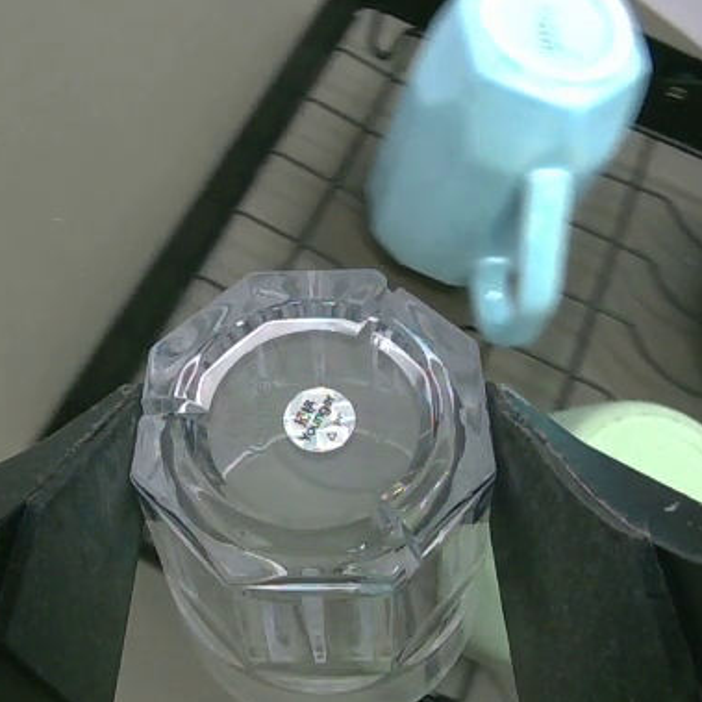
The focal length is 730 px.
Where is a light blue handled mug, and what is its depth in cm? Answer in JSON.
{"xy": [530, 69], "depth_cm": 21.9}
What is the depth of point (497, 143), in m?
0.232
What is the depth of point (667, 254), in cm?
33.0
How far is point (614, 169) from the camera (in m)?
0.346
